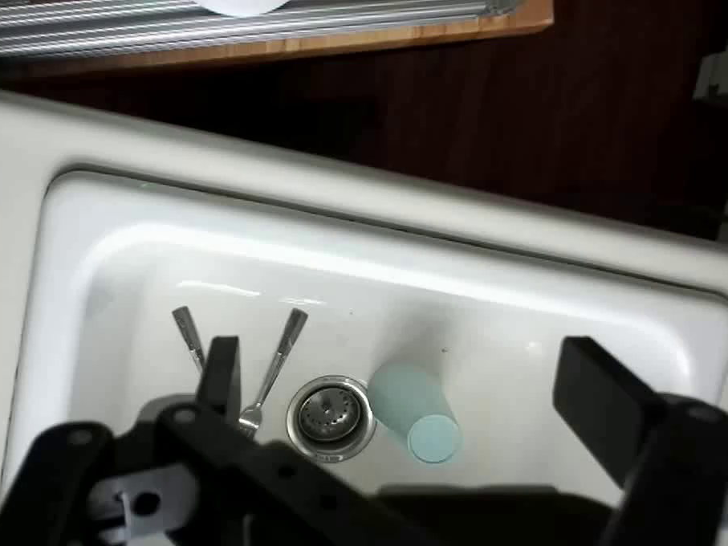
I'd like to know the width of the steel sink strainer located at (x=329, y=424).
11.1 cm
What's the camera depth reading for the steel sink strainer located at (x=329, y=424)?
76.6 cm
